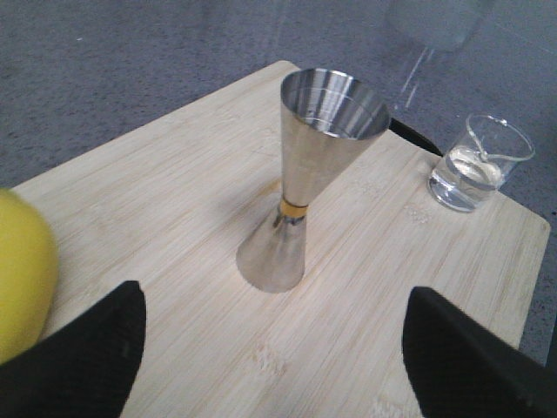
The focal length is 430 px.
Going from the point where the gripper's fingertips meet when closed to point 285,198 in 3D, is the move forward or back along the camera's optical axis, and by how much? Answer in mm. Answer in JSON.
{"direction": "forward", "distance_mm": 82}

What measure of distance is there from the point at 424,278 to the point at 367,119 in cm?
13.5

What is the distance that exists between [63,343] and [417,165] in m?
0.32

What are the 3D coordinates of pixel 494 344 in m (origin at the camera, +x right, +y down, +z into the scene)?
(0.043, 0.030, 0.086)

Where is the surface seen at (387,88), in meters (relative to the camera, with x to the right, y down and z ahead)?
(0.119, -0.113, 0.473)

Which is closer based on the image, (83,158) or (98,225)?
(98,225)

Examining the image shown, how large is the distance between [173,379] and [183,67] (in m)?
0.29

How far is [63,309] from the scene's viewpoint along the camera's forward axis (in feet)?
0.67

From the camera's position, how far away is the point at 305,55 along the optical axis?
0.48m

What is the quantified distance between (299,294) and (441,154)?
9.14 inches

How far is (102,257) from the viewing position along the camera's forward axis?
0.23m

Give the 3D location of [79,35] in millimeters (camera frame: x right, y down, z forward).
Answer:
(-180, -141, 392)

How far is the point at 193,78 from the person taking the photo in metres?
0.39

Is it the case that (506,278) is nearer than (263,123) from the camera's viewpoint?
Yes

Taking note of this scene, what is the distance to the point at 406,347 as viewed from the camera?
0.379ft

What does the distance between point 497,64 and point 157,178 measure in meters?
0.52

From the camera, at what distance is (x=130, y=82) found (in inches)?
14.38

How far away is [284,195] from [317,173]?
0.03 m

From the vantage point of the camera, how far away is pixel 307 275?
254mm

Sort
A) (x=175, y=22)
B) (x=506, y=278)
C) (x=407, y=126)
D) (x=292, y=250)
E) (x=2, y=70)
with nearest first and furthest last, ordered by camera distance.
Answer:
(x=292, y=250) → (x=506, y=278) → (x=2, y=70) → (x=407, y=126) → (x=175, y=22)

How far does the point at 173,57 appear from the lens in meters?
0.41

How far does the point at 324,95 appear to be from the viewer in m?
0.19

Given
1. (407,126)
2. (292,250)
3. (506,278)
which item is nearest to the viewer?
(292,250)

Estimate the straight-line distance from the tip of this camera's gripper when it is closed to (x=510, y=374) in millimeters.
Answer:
58

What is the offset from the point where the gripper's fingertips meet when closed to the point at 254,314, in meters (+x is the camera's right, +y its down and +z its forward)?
(-0.013, 0.032, 0.111)

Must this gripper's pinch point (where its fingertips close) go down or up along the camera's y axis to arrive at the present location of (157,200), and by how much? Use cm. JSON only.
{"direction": "up", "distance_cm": 2.7}
